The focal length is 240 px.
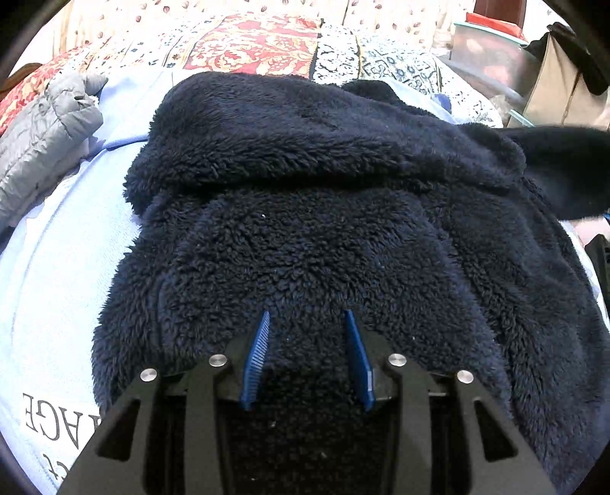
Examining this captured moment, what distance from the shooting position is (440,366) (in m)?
0.09

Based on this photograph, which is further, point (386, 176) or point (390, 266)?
point (386, 176)

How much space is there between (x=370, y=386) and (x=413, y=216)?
11.5cm

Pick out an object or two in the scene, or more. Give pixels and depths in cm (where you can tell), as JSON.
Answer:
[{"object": "dark navy fleece garment", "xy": [313, 198], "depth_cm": 13.6}, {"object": "light blue sheet", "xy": [57, 267]}, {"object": "patterned quilt", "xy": [259, 46]}, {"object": "grey quilted jacket", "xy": [42, 130]}]

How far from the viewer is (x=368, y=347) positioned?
83mm

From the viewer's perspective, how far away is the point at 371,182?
0.495ft

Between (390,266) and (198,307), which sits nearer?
(198,307)

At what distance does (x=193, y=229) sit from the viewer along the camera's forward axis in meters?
0.11

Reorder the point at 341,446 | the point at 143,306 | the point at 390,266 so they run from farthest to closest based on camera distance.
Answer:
the point at 390,266 → the point at 143,306 → the point at 341,446

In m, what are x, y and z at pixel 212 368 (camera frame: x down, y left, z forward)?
(0.037, 0.031, 0.068)

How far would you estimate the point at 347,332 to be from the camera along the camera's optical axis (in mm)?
98

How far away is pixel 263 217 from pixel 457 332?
0.389ft

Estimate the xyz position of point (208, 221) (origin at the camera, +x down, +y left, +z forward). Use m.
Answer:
(-0.020, 0.051, 0.114)

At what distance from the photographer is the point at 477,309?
0.10 metres

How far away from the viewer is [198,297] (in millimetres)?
98

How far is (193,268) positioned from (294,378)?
6.8 cm

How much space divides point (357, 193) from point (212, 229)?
0.09 meters

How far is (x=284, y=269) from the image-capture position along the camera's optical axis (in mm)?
113
